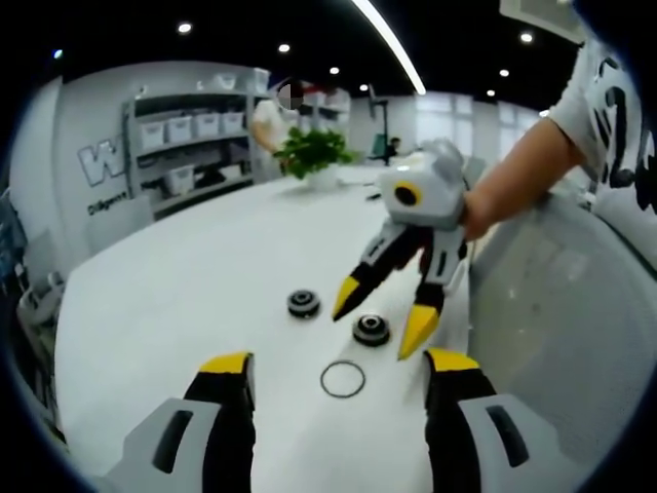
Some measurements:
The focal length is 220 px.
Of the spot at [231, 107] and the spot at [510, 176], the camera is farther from the spot at [231, 107].
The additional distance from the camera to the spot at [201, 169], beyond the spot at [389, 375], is 194.4 centimeters.
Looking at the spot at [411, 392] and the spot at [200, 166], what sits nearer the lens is the spot at [411, 392].
